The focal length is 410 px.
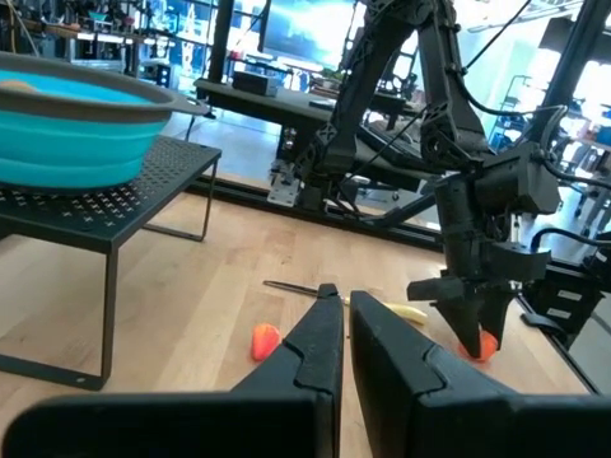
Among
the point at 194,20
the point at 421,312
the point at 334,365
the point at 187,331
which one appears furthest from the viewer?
the point at 194,20

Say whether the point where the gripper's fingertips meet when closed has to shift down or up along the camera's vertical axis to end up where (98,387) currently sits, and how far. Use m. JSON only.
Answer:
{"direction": "down", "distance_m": 0.105}

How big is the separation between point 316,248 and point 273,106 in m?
0.667

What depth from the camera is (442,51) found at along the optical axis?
0.522 meters

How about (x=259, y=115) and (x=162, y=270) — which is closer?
(x=162, y=270)

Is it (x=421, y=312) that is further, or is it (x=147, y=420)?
(x=421, y=312)

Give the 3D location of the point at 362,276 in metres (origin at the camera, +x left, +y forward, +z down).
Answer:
(-0.085, 0.615, 0.071)

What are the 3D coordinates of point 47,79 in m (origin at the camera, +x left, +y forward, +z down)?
(0.249, 0.396, -0.145)

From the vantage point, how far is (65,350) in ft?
1.155

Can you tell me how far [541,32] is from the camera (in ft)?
13.185

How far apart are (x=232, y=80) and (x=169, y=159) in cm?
91.9

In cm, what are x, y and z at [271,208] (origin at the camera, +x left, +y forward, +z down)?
(6.3, 77.5, -3.9)

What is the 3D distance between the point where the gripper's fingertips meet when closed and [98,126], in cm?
24.6

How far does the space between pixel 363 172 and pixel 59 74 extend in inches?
33.46

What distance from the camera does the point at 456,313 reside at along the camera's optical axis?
0.471 m

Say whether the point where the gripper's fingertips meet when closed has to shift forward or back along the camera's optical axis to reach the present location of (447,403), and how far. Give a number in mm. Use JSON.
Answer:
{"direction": "back", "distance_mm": 57}

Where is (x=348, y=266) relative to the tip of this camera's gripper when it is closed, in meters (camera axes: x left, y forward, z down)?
(-0.056, 0.528, 0.038)

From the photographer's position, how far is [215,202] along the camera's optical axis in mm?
751

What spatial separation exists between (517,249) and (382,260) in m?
0.271

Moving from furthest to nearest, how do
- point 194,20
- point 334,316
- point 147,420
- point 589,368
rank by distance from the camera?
point 194,20 → point 589,368 → point 334,316 → point 147,420

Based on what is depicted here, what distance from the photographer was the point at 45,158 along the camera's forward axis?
11.08 inches

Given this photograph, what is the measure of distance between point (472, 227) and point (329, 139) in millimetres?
334

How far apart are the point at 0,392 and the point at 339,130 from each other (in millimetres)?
576

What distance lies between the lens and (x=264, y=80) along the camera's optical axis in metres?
1.245

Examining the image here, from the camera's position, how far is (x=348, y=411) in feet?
1.189

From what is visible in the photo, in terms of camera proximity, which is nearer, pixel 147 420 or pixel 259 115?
pixel 147 420

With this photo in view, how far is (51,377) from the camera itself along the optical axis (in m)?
0.320
